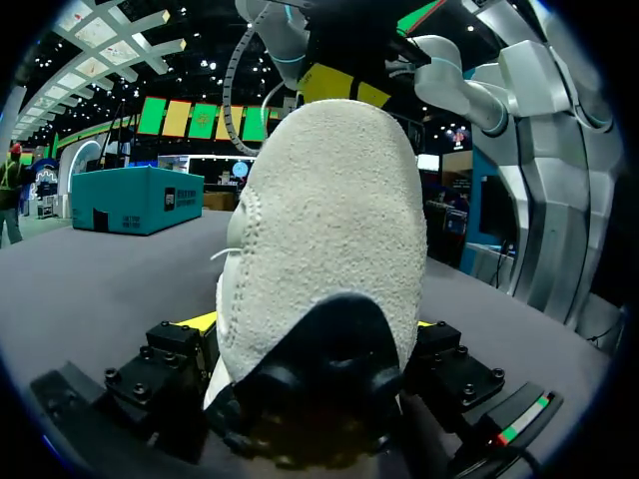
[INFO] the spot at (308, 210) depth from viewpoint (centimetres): 5.3
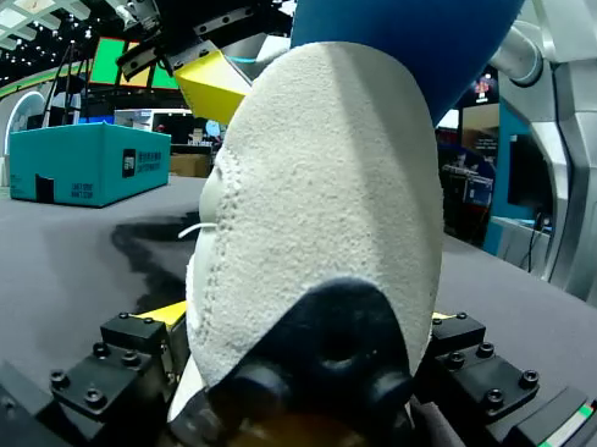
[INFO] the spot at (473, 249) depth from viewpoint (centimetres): 33.6
